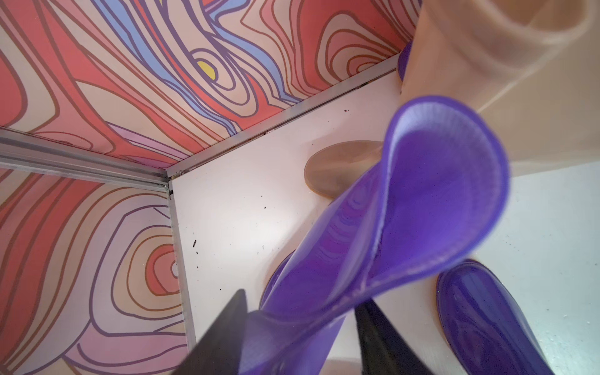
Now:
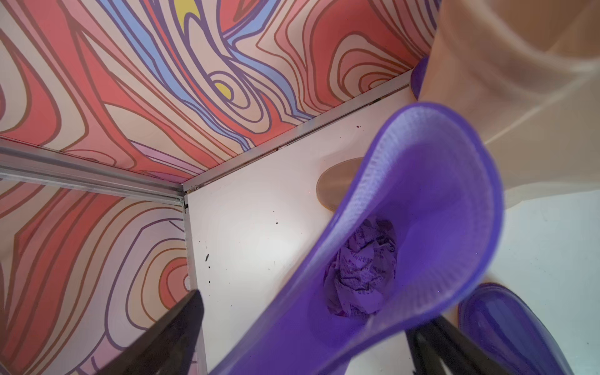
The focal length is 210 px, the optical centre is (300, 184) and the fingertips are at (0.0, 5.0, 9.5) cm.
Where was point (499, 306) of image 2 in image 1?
[473, 279]
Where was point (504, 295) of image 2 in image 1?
[478, 270]
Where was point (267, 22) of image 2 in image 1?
out of view
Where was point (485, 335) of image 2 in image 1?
[460, 306]
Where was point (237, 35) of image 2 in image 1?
[220, 9]
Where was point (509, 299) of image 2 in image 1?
[483, 273]
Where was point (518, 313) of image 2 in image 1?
[489, 285]
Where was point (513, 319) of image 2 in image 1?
[485, 291]
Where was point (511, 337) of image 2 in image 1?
[482, 306]
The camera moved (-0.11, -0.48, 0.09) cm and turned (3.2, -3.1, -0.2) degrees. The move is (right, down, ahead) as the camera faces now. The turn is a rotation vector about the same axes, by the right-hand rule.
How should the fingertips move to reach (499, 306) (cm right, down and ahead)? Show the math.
Match in image 1: (473, 279)
Lens distortion: small
With the camera's turn undone = (473, 279) rotated by (-3.2, 3.1, 0.2) degrees = (498, 299)
Disparity in y = 299 - 306 = -7 px, too small to triangulate
Estimated depth ≈ 22.3 cm
Right of the camera ≈ 21.1 cm
Down from the camera ≈ 12.2 cm
From the fingertips = (right, down, depth) - fingertips = (21.1, 12.2, 22.3) - (0.0, 5.0, 9.5) = (21.1, 7.2, 12.8) cm
Would the fingertips close on that exact spot? no
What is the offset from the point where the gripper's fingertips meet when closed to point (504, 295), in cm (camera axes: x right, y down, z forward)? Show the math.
Match in image 1: (478, 270)
Lens distortion: small
With the camera's turn undone = (478, 270) rotated by (-3.2, 3.1, 0.2) degrees = (503, 290)
Disparity in y = 290 - 295 = -5 px, too small to triangulate
Estimated depth ≈ 22.6 cm
Right of the camera ≈ 22.0 cm
Down from the camera ≈ 11.2 cm
From the fingertips = (right, down, depth) - fingertips = (22.0, 11.2, 22.6) - (0.0, 5.0, 9.5) = (22.0, 6.2, 13.1) cm
Would the fingertips close on that exact spot? no
